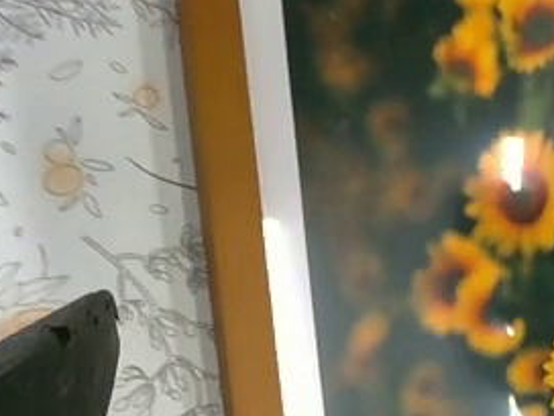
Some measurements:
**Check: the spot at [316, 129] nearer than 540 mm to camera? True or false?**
true

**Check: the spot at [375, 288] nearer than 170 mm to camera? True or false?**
false

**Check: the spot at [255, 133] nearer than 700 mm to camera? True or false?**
true

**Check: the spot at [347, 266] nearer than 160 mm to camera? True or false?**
false

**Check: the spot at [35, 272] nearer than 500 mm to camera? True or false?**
true

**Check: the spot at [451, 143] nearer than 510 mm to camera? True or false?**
true

